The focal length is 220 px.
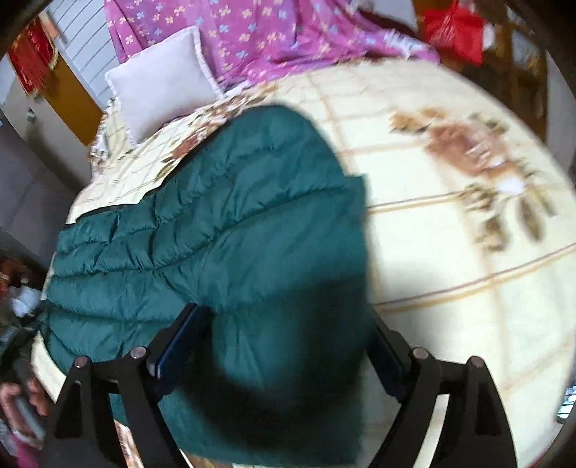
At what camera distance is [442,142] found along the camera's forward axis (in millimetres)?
236

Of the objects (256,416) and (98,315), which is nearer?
(256,416)

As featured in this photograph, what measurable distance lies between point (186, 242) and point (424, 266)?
191 millimetres

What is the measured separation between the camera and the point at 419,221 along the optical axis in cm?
19.1

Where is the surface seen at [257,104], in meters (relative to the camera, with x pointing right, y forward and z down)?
(-0.068, 0.464, -0.308)

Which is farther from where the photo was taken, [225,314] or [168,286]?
[168,286]

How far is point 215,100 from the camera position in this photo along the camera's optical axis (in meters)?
0.71

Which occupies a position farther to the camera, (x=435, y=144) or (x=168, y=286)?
(x=435, y=144)

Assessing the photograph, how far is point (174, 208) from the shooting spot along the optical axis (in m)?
0.17

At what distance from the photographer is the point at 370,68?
45.1 centimetres

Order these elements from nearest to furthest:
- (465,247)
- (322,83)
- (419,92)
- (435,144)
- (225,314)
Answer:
(225,314) < (465,247) < (435,144) < (419,92) < (322,83)

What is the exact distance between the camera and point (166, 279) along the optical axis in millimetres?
134

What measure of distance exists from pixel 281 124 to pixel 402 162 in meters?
0.17

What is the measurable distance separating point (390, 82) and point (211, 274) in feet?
1.72

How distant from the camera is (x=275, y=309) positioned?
0.10m

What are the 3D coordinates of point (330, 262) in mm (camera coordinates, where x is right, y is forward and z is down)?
(20, 101, 13)

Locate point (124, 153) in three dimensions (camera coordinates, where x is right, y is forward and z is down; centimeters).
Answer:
(-70.6, 73.5, -36.5)

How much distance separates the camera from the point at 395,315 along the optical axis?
0.15 meters

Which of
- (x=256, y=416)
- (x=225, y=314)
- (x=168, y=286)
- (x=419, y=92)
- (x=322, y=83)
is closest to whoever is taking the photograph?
(x=256, y=416)

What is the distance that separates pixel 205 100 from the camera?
0.69m

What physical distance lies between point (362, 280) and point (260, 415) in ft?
0.26

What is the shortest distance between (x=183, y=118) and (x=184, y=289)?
73.0 centimetres

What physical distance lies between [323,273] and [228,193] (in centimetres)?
7.8
